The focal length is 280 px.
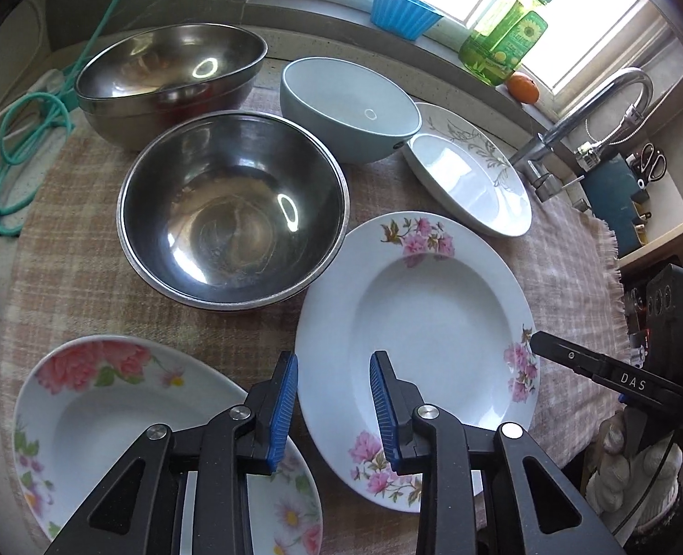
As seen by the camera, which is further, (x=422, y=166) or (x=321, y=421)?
(x=422, y=166)

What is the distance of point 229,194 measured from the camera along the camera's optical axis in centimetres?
15.2

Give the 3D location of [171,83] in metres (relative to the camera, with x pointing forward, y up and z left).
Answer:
(0.154, 0.156, 0.133)

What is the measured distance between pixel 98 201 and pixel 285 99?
149 millimetres

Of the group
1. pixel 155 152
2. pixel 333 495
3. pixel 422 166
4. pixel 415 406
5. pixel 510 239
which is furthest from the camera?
pixel 510 239

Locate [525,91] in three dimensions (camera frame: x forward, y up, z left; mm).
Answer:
(372, 363, -358)

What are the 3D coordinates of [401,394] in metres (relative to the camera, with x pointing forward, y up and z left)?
(0.087, -0.039, -0.020)

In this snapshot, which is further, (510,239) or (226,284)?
(510,239)

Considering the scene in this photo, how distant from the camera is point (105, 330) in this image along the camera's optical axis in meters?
0.120

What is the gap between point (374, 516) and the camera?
0.135 m

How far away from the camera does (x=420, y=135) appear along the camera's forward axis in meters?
0.277

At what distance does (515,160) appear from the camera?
350mm

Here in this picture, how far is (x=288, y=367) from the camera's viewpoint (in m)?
0.106

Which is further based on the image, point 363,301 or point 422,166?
point 422,166

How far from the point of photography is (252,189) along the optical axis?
0.512 feet

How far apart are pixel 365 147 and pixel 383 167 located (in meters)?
0.072

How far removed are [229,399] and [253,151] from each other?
13.1cm

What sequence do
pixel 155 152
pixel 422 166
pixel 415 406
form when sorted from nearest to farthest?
pixel 415 406 → pixel 155 152 → pixel 422 166

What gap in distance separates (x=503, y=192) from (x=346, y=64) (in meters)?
0.230

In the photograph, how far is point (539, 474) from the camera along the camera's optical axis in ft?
0.150

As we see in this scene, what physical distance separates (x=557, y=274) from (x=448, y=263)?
0.784ft

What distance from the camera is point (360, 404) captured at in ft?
0.478

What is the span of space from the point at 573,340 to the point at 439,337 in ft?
0.858
